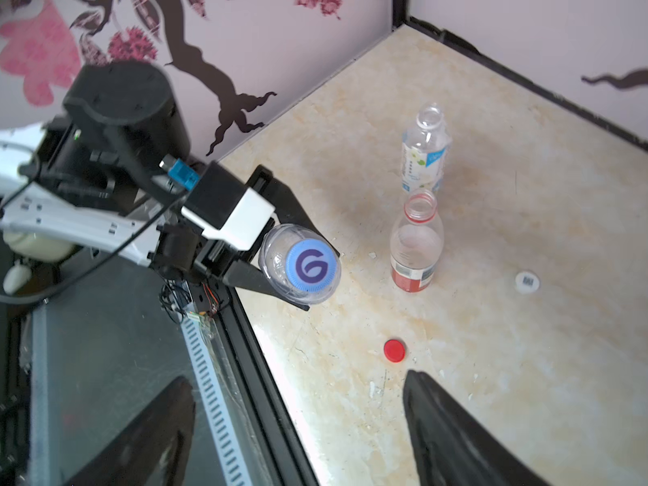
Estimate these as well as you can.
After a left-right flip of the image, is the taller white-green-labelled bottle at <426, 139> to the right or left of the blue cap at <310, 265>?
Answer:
left
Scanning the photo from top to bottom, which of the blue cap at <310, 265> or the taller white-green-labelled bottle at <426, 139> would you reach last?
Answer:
the blue cap
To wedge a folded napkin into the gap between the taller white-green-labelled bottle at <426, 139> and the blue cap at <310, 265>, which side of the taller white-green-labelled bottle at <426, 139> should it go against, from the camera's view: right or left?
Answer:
left
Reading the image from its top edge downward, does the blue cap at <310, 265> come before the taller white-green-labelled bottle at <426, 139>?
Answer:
no
